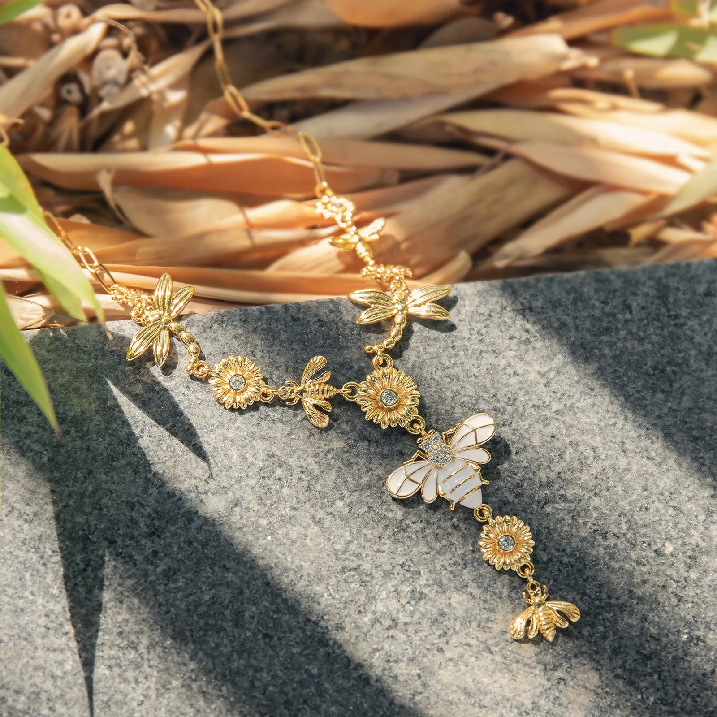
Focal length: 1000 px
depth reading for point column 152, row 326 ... 23 cm
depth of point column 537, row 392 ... 24 cm
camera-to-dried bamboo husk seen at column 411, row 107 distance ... 27 cm
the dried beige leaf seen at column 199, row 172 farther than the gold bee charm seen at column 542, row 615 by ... 4 cm
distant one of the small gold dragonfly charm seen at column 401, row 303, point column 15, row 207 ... the small gold dragonfly charm seen at column 401, row 303
